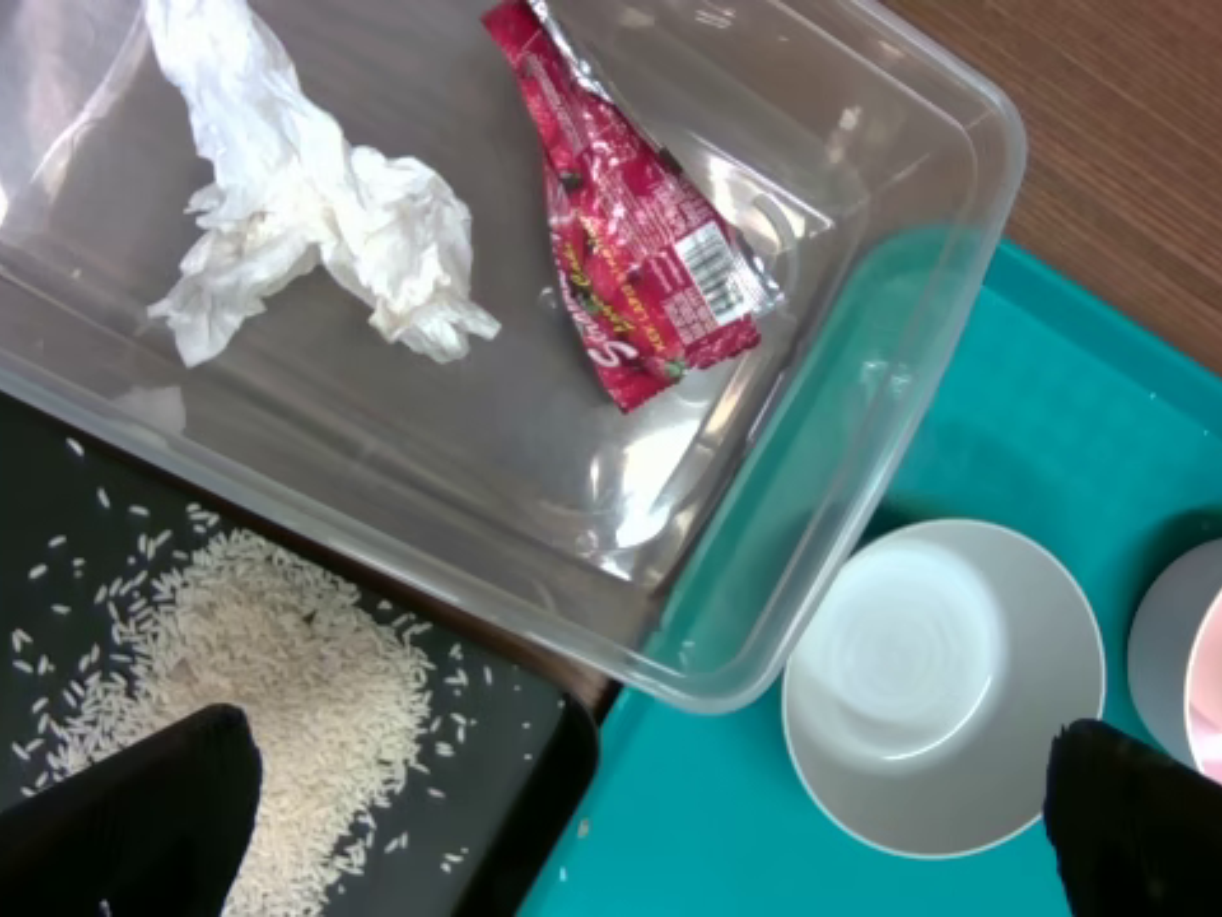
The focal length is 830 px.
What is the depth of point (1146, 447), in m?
0.345
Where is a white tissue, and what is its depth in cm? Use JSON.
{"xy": [311, 202], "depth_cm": 23.9}
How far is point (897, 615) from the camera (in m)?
0.327
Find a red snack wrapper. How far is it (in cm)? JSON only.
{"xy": [663, 284], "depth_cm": 28.3}
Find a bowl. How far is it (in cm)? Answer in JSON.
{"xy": [945, 671], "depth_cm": 33.2}
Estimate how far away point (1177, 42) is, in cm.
34.1
